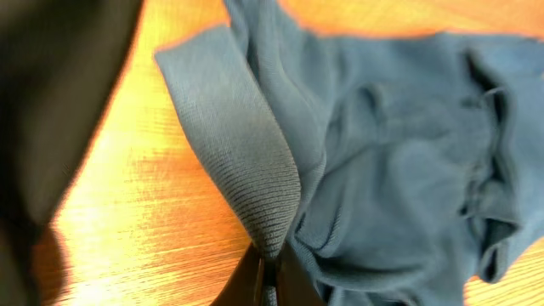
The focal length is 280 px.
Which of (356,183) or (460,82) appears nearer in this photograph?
(356,183)

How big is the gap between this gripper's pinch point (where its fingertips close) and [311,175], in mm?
86

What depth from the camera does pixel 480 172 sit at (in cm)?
27.6

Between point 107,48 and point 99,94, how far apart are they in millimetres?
26

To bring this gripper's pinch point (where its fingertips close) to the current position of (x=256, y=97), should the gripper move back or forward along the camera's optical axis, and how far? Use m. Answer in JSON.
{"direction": "forward", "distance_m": 0.060}

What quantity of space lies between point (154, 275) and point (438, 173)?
0.24 m

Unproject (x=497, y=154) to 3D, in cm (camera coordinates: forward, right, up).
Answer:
(28.2, 23.2, -0.1)

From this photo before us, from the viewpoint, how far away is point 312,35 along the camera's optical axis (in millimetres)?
208

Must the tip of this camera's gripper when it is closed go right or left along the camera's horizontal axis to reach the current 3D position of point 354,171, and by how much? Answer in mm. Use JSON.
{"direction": "right", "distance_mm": 64}

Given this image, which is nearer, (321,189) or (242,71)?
(242,71)

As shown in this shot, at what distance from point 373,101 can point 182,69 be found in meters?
0.15

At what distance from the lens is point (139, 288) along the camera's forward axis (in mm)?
160

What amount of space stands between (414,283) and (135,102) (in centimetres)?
25.2

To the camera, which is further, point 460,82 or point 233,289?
point 460,82

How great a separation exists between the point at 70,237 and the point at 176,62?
0.11m

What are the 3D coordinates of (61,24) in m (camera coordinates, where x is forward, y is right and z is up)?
(0.135, -0.104, 0.064)

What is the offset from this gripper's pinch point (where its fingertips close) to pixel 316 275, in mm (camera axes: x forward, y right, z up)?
(94, 31, -50)

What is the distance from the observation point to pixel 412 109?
0.24 m

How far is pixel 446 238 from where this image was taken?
253 millimetres

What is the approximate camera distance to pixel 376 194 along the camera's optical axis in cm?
21.8

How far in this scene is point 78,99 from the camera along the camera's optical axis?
0.14m

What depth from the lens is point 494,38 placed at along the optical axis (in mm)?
300

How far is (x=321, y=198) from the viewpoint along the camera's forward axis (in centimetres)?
19.6

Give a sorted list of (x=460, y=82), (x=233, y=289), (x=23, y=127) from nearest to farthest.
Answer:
(x=233, y=289) < (x=23, y=127) < (x=460, y=82)

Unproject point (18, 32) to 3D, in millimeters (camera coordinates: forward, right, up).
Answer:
(124, -116, 55)

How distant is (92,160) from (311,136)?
0.425 feet

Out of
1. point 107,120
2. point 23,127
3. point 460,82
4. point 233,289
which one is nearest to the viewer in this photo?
point 233,289
